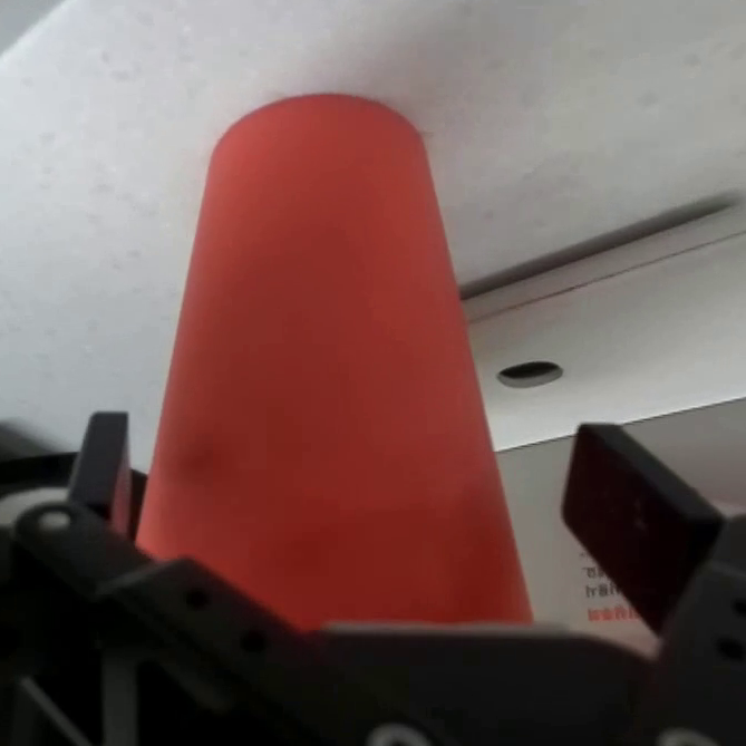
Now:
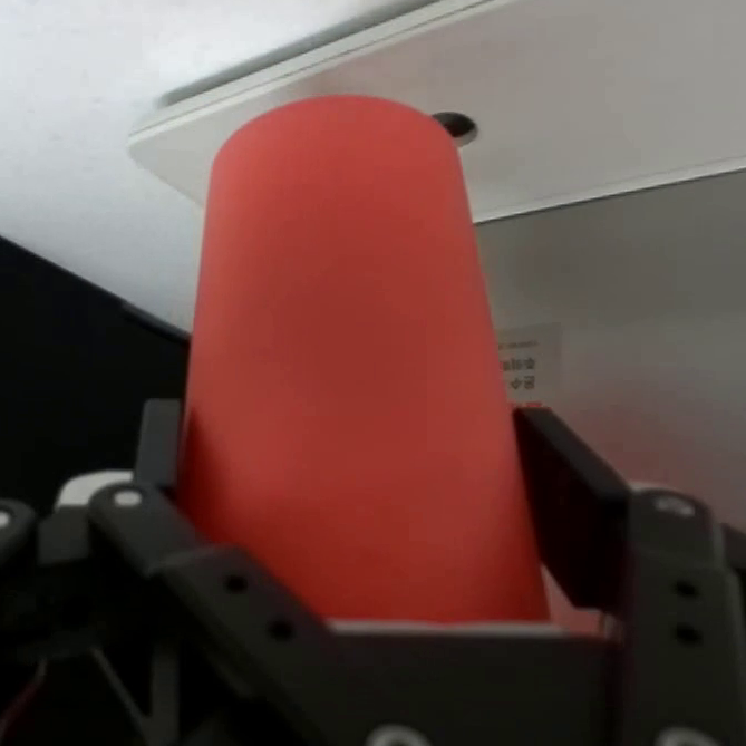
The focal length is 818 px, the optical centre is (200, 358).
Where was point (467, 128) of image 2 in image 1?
[549, 370]
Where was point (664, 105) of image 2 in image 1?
[725, 345]
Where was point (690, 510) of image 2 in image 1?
on the gripper
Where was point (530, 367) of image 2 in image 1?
hidden
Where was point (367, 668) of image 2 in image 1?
on the gripper
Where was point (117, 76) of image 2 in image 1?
hidden
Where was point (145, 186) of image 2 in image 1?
hidden
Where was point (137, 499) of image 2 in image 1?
on the gripper
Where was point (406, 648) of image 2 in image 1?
on the gripper
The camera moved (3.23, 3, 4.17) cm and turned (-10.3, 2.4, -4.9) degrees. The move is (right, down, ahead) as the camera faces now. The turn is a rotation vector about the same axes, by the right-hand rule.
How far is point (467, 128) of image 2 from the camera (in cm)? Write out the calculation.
Same point in image 1: (549, 370)
Lens distortion: small
Without the rotation = (549, 370) rotated by (10.3, -2.4, 4.9) degrees = (516, 251)
Disparity in y = 251 - 128 = 123 px
Pixels from centre = 251 - 358 = -107 px
Depth = (focal length * move down - pixels from centre * move ahead) / disparity = (818 * 3 - (-107) * 4.17) / 123 = (2454 - (-446.19)) / 123 = 2900.19 / 123 = 23.6 cm
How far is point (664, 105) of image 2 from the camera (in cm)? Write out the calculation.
Same point in image 1: (725, 345)
Lens distortion: small
Without the rotation = (725, 345) rotated by (10.3, -2.4, 4.9) degrees = (690, 242)
Disparity in y = 242 - 105 = 137 px
Pixels from centre = 242 - 358 = -116 px
Depth = (focal length * move down - pixels from centre * move ahead) / disparity = (818 * 3 - (-116) * 4.17) / 137 = (2454 - (-483.72)) / 137 = 2937.72 / 137 = 21.4 cm
